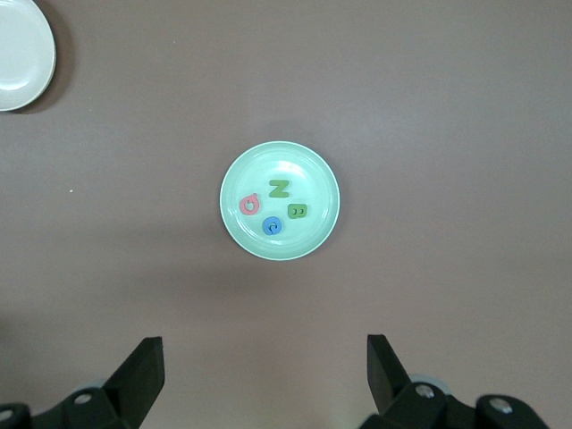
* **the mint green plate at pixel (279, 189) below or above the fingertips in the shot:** above
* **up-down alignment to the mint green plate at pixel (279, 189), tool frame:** 54 millimeters up
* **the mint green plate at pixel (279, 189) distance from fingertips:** 439 millimeters
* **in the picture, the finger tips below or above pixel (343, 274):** below
